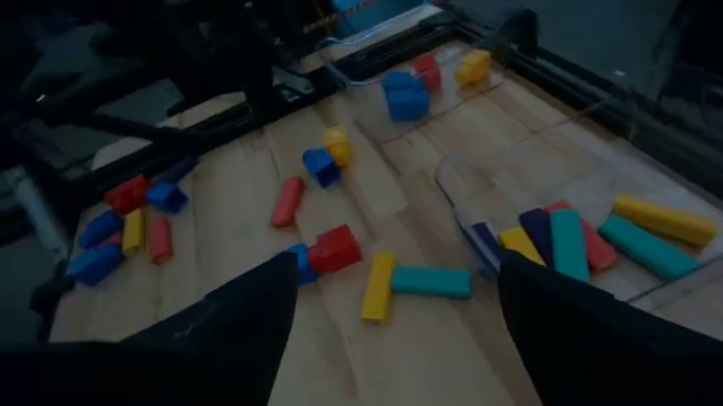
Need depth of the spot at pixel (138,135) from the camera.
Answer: 56.2cm
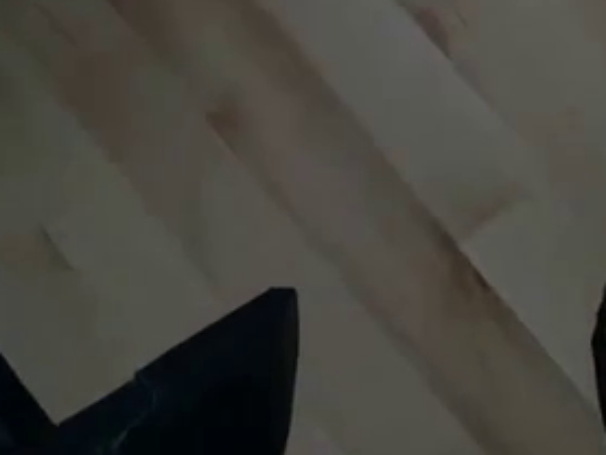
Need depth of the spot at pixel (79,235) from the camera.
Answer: 33.1cm
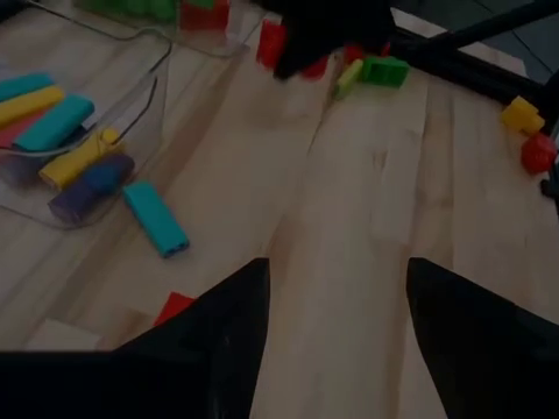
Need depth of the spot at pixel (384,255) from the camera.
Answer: 37.4cm
